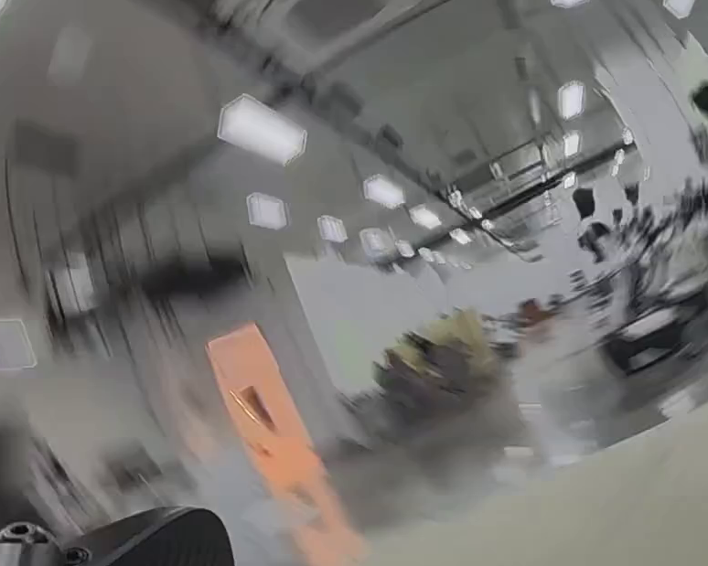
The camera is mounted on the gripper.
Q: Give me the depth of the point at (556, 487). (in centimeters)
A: Approx. 105.7 centimetres
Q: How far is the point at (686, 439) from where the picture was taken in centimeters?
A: Approx. 90.8 centimetres
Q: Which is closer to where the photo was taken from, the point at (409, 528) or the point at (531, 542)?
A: The point at (531, 542)
